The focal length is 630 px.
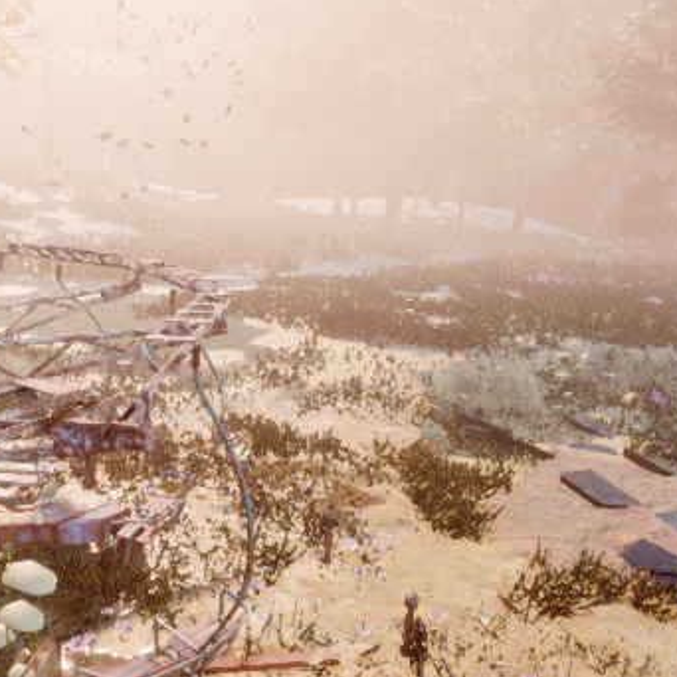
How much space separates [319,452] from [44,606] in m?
6.38

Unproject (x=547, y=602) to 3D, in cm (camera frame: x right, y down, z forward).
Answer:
(260, 335, 786)

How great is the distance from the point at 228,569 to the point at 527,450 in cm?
806

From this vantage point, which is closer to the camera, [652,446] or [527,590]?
[527,590]

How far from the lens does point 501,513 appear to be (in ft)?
36.7

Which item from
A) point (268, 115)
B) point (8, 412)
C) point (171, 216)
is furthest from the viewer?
point (268, 115)

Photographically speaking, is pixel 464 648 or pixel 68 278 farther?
pixel 68 278

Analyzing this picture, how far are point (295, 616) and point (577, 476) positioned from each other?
7803 mm

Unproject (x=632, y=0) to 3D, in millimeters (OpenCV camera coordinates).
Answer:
(29054, -33184, 70298)

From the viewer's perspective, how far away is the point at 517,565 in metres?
8.86

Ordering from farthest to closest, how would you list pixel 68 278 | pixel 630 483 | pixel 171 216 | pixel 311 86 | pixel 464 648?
pixel 311 86 → pixel 171 216 → pixel 68 278 → pixel 630 483 → pixel 464 648

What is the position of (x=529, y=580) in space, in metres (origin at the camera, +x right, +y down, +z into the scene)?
(2.50, 3.24, 8.28)

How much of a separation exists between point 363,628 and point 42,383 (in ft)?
18.9

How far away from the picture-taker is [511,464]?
13.3m

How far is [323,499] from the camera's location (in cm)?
1041

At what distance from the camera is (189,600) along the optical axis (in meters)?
6.98

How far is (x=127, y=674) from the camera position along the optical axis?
4.35 meters

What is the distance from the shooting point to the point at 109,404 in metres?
2.41

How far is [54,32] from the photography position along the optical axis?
4961cm

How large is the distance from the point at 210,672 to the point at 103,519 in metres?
3.13

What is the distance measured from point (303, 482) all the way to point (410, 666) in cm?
426

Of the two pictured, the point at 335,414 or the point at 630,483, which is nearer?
the point at 630,483

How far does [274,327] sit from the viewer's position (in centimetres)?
2183
